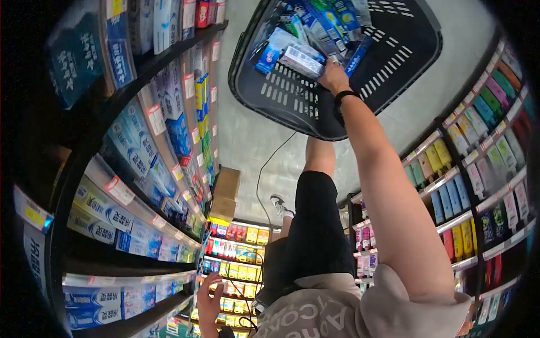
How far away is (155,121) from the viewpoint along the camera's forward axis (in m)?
0.339

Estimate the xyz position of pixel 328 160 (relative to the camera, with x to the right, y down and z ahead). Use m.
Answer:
(0.192, -0.044, 0.625)

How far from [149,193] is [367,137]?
2.078 ft

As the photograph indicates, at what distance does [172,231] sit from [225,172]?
89.1 cm

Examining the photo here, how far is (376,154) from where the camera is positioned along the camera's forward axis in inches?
9.56

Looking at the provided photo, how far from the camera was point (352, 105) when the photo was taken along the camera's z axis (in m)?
0.332

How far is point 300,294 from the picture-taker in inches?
10.83

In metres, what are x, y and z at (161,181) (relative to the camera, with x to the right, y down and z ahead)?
(-0.376, 0.029, 0.474)

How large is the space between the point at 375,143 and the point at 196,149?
0.742 metres

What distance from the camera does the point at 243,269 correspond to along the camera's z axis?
7.610 ft

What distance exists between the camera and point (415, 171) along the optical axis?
928 millimetres

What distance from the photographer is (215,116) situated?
3.033 ft

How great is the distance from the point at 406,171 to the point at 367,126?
101.9 cm

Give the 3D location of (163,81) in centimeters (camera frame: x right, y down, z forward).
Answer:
(-32.5, -26.0, 36.9)

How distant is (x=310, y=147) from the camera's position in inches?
26.41

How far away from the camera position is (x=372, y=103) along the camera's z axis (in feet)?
1.638
